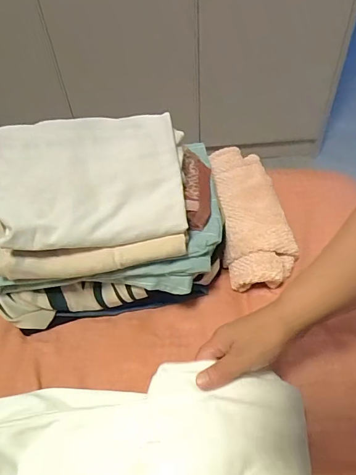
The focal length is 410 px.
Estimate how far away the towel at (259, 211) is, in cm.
63.2
